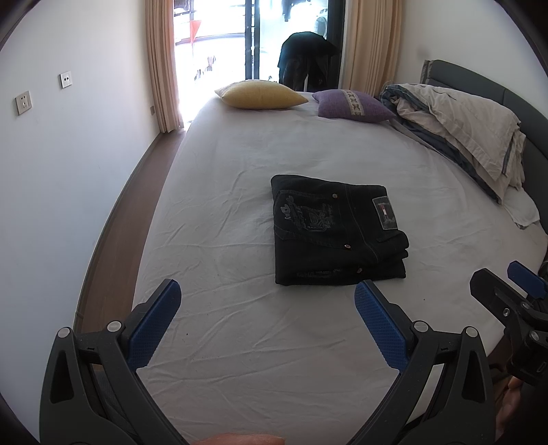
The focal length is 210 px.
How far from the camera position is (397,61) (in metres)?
2.007

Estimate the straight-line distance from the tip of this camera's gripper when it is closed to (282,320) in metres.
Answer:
0.178

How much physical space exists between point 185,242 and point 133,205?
1541 mm

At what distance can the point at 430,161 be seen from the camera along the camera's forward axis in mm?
729

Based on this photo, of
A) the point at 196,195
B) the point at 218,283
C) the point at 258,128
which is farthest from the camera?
the point at 258,128

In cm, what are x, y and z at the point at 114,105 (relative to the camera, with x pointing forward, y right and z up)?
(122.8, -133.9, 96.0)

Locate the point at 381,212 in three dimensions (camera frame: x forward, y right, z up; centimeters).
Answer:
(37.4, 21.8, 1.2)

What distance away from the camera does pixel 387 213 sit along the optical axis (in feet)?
1.210

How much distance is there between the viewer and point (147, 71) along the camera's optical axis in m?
1.659

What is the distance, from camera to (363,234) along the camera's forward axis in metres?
0.354

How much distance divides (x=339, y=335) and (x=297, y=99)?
3.344 ft

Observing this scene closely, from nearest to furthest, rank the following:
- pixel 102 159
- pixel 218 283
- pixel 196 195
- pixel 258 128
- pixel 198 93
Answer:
pixel 218 283
pixel 196 195
pixel 258 128
pixel 102 159
pixel 198 93

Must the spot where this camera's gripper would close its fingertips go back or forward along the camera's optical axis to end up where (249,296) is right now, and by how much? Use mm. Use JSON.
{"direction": "forward", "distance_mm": 164}

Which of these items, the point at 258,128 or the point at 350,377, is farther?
the point at 258,128

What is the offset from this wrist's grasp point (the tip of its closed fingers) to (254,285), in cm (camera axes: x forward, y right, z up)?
(17.7, -2.4, -6.7)

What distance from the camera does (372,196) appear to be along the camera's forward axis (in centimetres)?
40.2

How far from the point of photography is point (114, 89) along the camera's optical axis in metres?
1.167

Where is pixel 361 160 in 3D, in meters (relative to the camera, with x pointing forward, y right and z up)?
(0.627, 0.299, 0.190)

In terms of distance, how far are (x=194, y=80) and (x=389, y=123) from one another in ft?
9.630

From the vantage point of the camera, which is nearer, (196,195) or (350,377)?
(350,377)

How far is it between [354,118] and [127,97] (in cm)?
197.5

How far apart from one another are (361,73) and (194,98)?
245.9 cm

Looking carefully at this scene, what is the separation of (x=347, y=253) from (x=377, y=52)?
10.066 feet

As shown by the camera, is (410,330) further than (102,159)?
No

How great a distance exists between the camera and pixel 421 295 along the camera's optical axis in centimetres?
29.0

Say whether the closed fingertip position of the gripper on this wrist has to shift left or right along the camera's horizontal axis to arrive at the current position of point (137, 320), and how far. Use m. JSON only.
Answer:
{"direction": "left", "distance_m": 0.060}

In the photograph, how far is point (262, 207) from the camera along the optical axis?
0.429 metres
